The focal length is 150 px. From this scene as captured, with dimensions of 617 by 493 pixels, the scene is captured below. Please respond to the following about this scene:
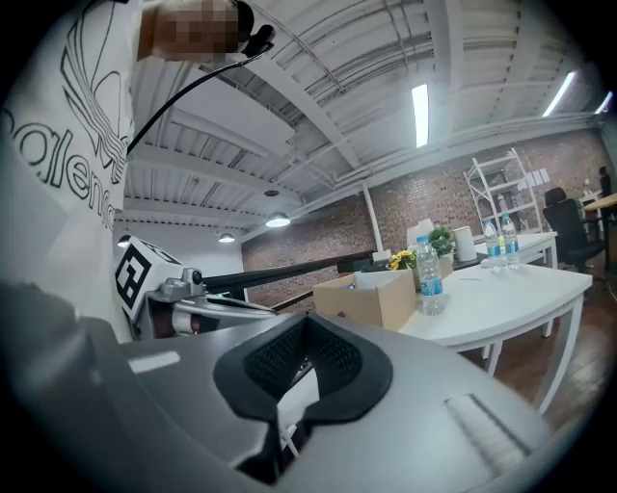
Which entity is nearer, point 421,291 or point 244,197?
point 421,291

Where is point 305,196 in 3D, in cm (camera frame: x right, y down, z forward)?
(-9.5, -128.4, 389.4)

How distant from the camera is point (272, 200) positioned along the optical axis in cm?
362.0

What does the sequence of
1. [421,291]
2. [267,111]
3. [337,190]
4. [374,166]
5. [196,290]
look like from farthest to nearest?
[337,190], [374,166], [267,111], [421,291], [196,290]

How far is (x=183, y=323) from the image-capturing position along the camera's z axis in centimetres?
10.4

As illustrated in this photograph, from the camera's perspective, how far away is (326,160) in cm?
256.4

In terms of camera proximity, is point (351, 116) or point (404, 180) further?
point (404, 180)

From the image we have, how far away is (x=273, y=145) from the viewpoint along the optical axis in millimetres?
1725

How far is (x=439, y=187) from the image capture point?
211.9 centimetres

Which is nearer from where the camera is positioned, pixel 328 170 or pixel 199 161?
pixel 199 161

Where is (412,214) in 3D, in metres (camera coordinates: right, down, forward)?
(2.002, -0.568, 2.450)

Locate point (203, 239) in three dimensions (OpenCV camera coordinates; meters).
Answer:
(-3.301, -0.135, 4.030)

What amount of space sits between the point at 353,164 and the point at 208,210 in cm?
362.3

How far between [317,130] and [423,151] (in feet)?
6.91

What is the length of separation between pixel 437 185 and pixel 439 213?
55.2cm

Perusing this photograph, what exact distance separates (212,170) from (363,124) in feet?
8.39

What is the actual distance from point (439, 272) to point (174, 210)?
431.7 centimetres

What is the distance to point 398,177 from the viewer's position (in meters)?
2.58

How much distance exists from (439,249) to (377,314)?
825mm

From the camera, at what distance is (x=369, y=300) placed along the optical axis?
276mm

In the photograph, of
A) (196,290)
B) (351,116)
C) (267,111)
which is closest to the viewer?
(196,290)

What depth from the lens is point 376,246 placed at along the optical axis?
2.84 meters

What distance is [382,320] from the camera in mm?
254
